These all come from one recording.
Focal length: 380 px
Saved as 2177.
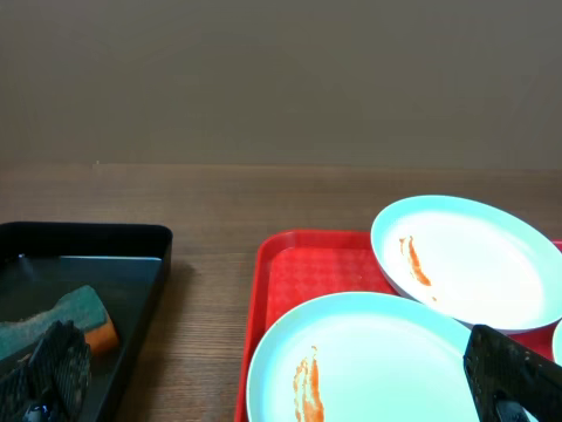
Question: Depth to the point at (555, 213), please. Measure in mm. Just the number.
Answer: 505

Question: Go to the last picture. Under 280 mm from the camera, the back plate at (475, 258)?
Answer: No

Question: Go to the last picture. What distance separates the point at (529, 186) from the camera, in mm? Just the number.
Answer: 575

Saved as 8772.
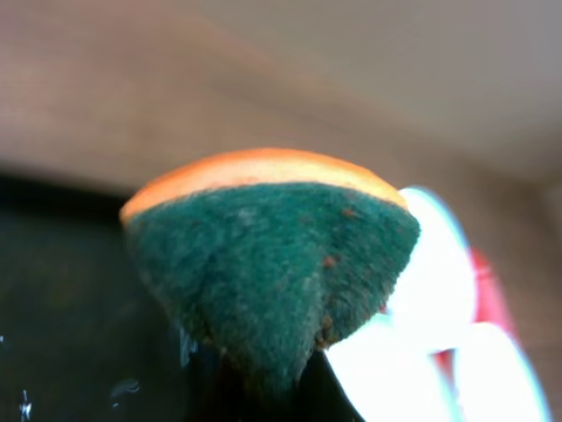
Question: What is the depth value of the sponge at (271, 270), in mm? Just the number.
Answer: 68

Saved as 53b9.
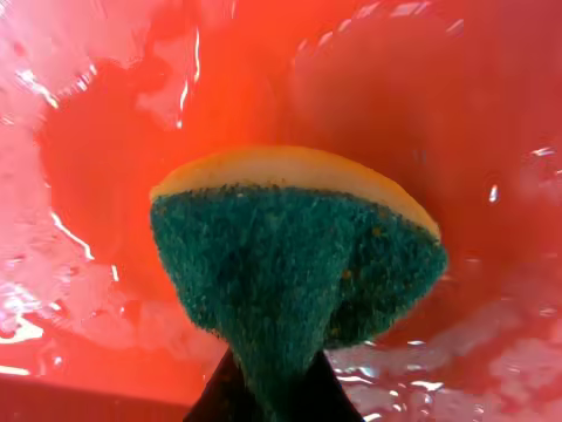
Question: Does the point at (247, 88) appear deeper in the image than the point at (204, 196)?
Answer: Yes

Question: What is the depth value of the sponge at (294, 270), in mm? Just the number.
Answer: 67

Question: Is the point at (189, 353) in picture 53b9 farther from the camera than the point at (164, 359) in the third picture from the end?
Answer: No

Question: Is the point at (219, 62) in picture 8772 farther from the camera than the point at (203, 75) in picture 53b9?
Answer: Yes

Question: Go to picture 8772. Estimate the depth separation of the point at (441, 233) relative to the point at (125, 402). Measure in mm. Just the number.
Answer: 269

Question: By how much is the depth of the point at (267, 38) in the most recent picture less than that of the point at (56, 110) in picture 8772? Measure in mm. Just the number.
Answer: 139

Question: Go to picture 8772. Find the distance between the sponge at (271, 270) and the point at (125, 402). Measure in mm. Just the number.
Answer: 202

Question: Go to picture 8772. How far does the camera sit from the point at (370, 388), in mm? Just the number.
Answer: 340

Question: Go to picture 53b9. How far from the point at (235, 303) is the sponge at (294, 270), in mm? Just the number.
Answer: 12

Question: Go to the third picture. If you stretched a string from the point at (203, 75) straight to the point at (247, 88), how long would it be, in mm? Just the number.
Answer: 16

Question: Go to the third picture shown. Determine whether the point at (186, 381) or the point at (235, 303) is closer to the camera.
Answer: point at (235, 303)

